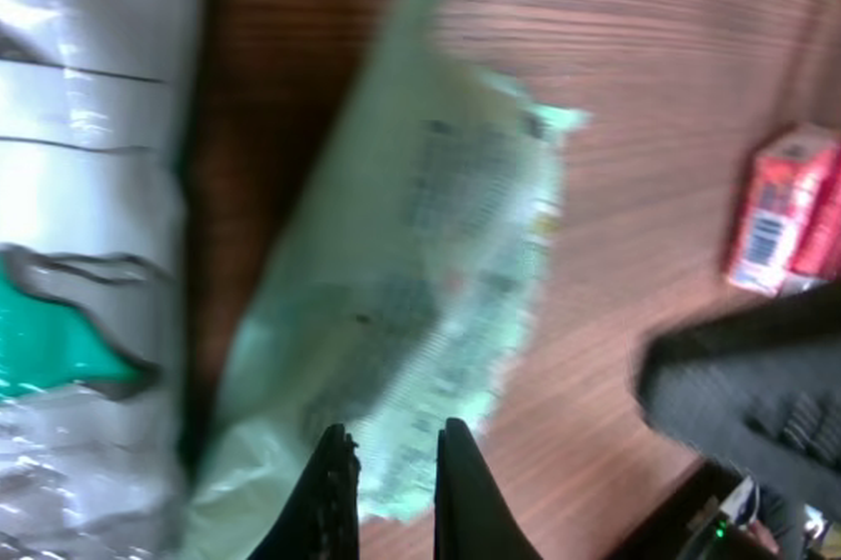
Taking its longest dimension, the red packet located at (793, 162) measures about 9 cm.
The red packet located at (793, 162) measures 3 cm across.
